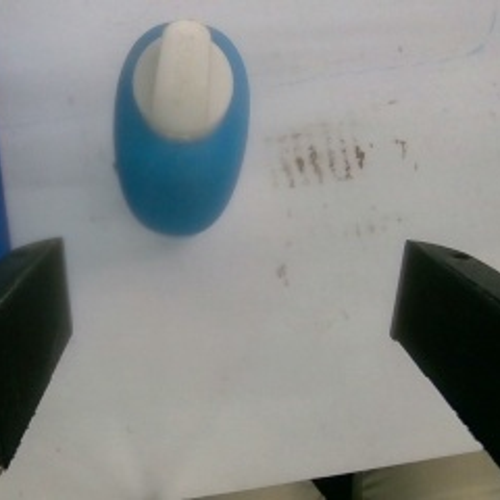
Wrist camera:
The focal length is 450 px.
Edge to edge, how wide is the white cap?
around 31mm
